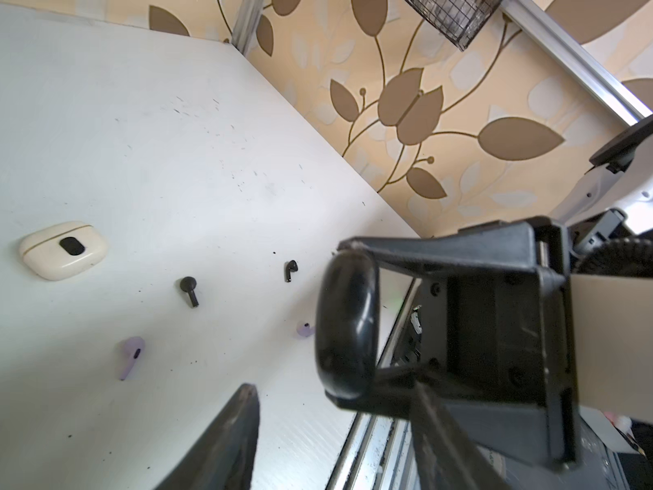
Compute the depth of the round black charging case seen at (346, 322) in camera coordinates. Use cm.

8.5 cm

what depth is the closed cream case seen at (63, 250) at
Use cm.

24.6 cm

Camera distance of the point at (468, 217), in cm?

66.4 cm

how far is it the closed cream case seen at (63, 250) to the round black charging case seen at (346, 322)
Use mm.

285 mm

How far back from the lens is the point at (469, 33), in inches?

19.5 in

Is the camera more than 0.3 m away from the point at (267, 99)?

yep

